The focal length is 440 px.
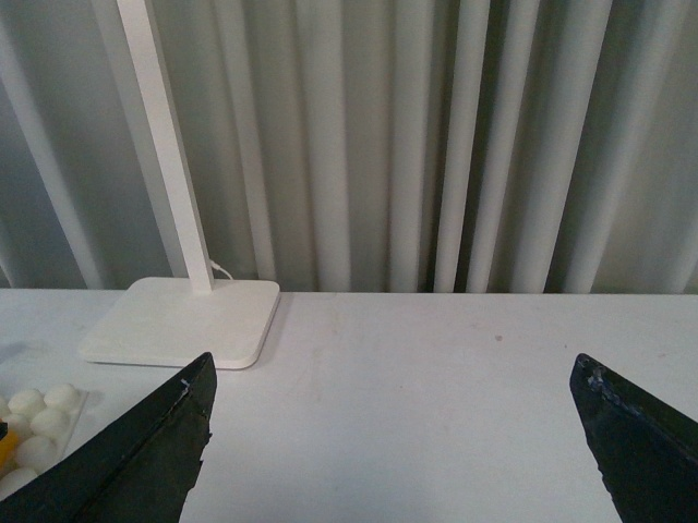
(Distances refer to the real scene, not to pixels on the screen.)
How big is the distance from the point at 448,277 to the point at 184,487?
1.837ft

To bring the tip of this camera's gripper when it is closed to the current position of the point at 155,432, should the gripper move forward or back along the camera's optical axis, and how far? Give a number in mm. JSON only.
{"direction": "back", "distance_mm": 27}

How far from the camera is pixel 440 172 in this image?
569mm

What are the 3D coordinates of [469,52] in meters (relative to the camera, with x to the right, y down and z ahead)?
(0.127, -0.227, 0.457)

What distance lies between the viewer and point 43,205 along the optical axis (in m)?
0.622

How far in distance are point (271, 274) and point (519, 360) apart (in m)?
0.363

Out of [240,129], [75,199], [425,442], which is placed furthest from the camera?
[75,199]

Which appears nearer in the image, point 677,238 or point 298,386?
point 298,386

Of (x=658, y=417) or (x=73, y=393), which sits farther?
(x=73, y=393)

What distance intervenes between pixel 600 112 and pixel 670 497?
1.765 ft

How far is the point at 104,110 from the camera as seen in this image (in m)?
0.554

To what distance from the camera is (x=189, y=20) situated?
19.61 inches

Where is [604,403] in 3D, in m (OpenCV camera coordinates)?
(0.052, 0.028, 0.087)

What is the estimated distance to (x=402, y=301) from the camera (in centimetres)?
59.0

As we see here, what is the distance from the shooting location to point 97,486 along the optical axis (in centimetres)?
6.1

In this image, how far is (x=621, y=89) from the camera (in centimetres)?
47.6

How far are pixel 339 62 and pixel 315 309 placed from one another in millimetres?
303

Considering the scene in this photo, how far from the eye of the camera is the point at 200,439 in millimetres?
90

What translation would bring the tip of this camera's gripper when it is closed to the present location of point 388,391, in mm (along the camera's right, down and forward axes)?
(33, 107, 348)

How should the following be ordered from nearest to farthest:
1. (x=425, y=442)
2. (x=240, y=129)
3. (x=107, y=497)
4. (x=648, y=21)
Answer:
1. (x=107, y=497)
2. (x=425, y=442)
3. (x=648, y=21)
4. (x=240, y=129)

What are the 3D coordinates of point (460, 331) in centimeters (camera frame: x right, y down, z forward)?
(13.6, 8.0, 53.2)

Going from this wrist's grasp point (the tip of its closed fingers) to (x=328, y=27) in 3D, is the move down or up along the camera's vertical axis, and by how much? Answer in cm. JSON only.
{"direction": "up", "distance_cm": 28.5}

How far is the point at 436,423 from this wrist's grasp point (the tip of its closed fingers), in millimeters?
346

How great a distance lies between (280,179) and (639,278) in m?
0.531

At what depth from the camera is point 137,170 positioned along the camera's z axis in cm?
59.1

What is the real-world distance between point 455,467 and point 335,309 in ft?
0.850

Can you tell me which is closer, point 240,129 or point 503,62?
point 503,62
